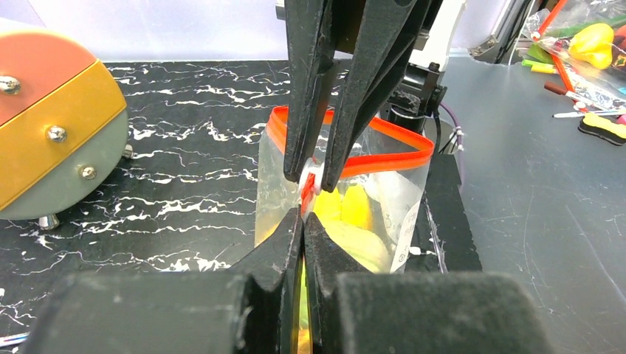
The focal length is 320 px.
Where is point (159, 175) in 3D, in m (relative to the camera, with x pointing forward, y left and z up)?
(0.529, 0.245, 0.008)

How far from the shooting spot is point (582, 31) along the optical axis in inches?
25.73

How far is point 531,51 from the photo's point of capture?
699 millimetres

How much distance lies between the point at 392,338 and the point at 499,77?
2.592 ft

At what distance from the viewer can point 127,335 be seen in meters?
0.030

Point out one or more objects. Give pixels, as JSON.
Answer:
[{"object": "zipper", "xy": [384, 155]}]

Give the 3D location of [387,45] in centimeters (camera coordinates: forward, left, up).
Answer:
(11.2, -2.8, 4.7)

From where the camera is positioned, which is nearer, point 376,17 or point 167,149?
point 376,17

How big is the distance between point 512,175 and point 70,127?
659 millimetres

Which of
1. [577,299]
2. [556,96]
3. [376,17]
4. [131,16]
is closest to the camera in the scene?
[376,17]

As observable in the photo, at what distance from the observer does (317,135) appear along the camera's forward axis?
13.8cm

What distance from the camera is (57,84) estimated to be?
38.9 centimetres

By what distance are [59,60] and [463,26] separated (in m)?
0.751

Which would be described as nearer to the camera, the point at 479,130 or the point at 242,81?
the point at 479,130

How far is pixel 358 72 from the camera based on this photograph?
11.7 cm

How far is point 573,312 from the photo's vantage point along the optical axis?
1.275ft

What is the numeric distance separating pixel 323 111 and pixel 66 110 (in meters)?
0.421

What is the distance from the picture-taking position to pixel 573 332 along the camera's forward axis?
37.5 centimetres
